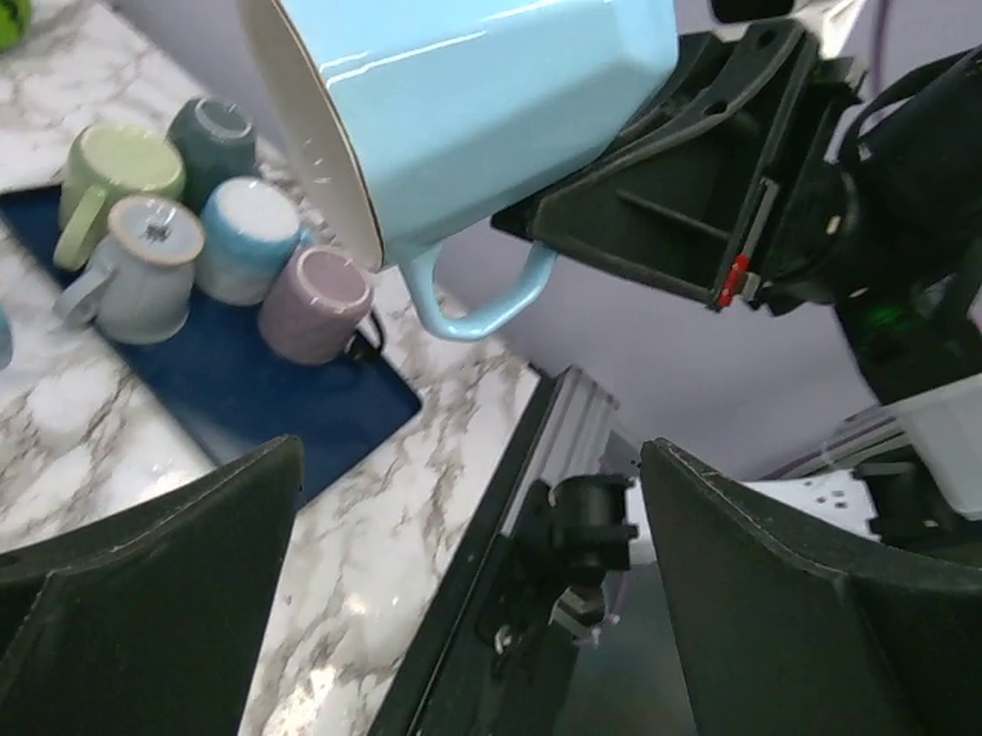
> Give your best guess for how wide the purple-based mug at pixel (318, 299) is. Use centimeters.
10.8
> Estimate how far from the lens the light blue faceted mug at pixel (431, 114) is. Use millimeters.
145
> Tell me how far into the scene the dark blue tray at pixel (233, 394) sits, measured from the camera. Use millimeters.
531
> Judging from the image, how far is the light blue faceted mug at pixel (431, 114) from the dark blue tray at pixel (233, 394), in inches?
17.7
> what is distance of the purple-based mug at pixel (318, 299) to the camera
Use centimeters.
52.9
